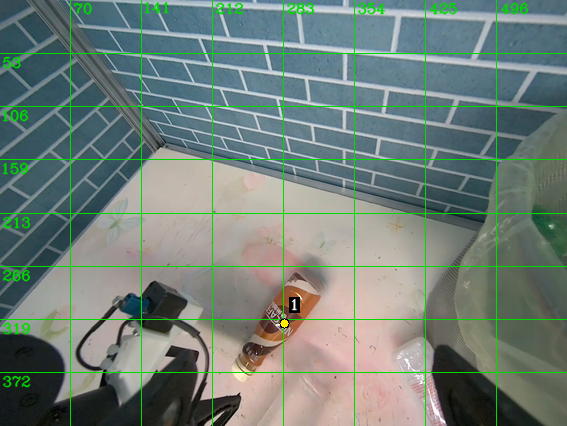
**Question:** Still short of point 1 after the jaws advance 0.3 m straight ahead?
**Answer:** nope

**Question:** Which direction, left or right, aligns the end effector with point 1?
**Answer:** left

